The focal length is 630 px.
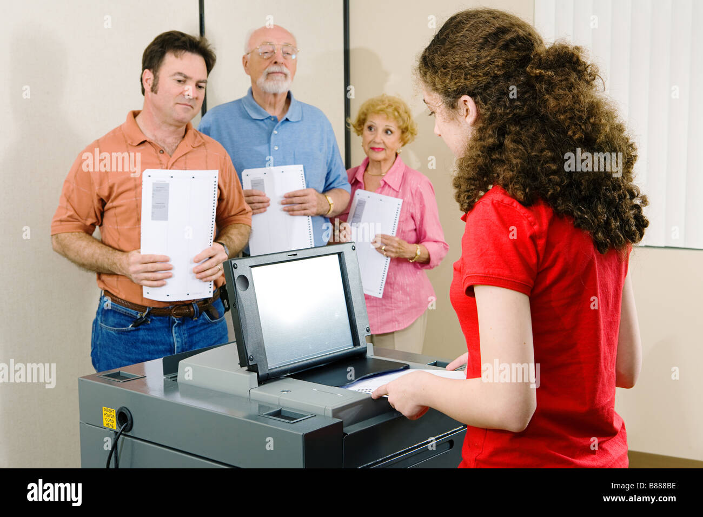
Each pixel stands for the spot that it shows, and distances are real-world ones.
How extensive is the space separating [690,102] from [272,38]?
6.43ft

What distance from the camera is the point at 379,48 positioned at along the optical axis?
365cm

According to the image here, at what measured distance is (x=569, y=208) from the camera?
91 cm

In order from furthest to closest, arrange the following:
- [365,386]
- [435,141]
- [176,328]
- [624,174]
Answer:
1. [435,141]
2. [176,328]
3. [365,386]
4. [624,174]

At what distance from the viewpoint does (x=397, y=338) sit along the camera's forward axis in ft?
9.46

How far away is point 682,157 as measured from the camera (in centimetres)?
301

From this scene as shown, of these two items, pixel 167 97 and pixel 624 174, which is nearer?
pixel 624 174

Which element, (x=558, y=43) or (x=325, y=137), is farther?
(x=325, y=137)

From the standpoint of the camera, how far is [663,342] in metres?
3.05

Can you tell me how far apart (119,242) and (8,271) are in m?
0.44

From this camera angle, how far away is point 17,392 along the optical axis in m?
2.21

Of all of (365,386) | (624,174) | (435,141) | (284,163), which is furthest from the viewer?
(435,141)

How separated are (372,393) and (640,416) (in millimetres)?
2476

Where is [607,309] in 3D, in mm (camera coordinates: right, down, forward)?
(394, 78, 974)

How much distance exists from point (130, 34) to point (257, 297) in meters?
1.79

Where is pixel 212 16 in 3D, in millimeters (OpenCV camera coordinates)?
(-627, -1090, 2850)

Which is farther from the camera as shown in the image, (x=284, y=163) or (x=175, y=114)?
(x=284, y=163)

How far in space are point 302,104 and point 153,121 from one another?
79 cm

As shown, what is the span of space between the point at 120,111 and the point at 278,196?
0.71m

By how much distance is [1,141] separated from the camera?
2.14m

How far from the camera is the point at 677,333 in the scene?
303 centimetres

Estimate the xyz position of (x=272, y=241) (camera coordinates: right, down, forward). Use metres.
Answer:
(-0.32, -0.07, 2.58)

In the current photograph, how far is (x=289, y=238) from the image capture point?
8.53 ft
